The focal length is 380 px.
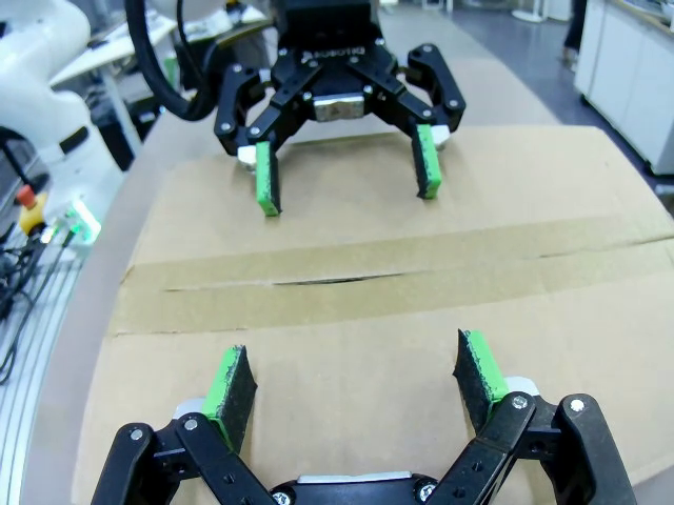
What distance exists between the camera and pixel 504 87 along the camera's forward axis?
526mm

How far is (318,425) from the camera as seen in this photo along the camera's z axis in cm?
13.4

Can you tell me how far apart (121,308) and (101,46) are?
6.392 feet

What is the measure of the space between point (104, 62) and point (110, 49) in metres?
0.20

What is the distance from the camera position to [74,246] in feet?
1.81

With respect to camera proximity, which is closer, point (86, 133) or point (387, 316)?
point (387, 316)

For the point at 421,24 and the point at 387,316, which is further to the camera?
the point at 421,24

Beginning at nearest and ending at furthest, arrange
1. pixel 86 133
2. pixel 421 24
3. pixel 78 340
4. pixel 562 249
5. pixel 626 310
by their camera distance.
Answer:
1. pixel 626 310
2. pixel 562 249
3. pixel 78 340
4. pixel 86 133
5. pixel 421 24

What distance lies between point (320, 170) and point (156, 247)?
0.11 meters

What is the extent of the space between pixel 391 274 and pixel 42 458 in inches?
12.70

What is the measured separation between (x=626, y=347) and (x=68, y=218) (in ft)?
2.34

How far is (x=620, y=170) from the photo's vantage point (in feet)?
0.73

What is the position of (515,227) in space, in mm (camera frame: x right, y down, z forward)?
(98, -18, 197)

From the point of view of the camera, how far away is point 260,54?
172.1 centimetres

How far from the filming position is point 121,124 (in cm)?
151.5

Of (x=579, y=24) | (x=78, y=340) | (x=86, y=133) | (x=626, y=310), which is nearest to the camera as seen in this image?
(x=626, y=310)

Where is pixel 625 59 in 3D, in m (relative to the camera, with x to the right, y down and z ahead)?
(1.682, -1.179, 1.563)

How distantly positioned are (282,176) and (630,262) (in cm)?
21.9

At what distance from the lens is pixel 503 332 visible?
15.2cm

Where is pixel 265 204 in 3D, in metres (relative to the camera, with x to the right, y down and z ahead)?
(-0.040, -0.032, 0.212)

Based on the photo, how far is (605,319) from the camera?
14.6 centimetres

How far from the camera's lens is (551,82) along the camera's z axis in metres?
2.31
